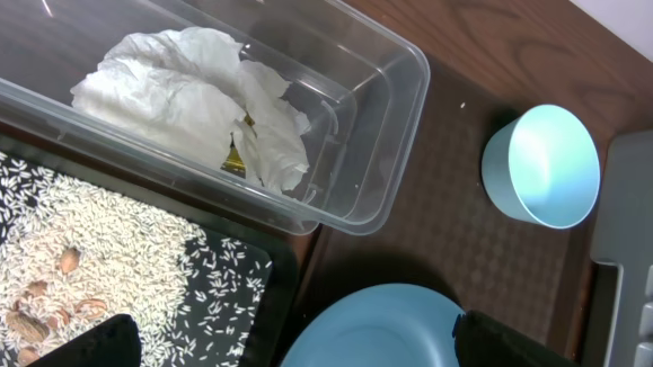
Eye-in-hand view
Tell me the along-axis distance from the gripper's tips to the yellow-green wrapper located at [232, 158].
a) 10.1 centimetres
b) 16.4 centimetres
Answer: b
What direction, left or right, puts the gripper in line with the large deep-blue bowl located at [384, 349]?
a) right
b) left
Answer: a
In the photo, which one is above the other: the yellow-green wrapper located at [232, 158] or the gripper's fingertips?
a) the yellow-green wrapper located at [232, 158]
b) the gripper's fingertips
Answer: a
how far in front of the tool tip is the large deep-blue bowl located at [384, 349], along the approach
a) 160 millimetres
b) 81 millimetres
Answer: a
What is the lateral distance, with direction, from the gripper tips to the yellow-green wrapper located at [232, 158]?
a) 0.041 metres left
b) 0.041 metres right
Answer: a
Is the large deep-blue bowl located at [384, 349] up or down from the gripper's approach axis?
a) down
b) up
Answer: a
